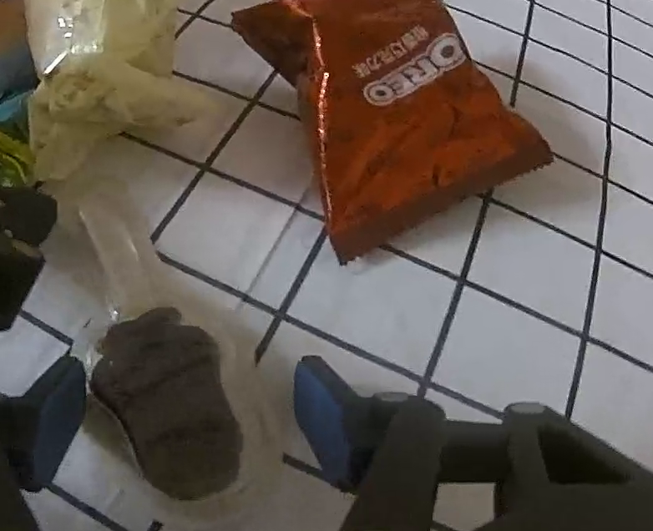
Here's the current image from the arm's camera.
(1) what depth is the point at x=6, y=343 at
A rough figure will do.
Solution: 165 mm
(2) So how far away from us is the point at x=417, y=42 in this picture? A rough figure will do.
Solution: 197 mm
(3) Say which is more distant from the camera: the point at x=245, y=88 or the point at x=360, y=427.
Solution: The point at x=245, y=88
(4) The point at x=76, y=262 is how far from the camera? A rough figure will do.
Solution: 184 mm
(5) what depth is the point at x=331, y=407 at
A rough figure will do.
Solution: 111 mm
